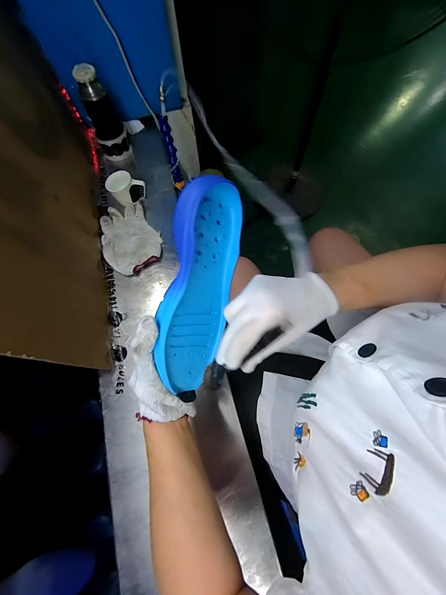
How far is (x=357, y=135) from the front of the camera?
68.85 inches

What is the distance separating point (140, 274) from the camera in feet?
1.830

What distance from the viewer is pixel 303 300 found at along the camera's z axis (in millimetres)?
262

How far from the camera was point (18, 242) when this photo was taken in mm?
326

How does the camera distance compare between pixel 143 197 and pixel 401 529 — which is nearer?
pixel 401 529

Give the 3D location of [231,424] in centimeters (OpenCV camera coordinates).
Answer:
(1.6, 24.2, 45.9)

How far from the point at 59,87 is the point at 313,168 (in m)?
1.828

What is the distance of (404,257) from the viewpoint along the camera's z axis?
30.9 cm

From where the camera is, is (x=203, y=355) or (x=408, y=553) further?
(x=203, y=355)

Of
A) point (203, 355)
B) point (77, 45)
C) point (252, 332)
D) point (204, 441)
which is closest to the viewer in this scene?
point (252, 332)

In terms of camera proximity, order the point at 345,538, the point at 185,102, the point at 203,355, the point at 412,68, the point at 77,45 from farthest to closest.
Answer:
the point at 412,68 > the point at 185,102 > the point at 77,45 > the point at 203,355 > the point at 345,538

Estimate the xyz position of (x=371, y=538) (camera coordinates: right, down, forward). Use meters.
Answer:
(0.089, 0.144, 0.144)

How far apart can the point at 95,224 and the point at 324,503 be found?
0.637m

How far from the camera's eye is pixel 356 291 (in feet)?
0.943

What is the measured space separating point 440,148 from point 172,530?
2583 millimetres

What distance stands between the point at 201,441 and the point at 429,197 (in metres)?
2.303

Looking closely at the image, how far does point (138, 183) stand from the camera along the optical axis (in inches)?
23.15

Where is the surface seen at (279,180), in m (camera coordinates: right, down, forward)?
(0.365, -0.756, 1.556)

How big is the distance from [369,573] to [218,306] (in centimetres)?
25.8

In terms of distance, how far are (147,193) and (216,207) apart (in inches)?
16.65

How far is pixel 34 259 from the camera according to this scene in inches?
13.70

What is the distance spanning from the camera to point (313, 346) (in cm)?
35.9

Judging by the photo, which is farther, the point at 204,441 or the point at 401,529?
the point at 204,441
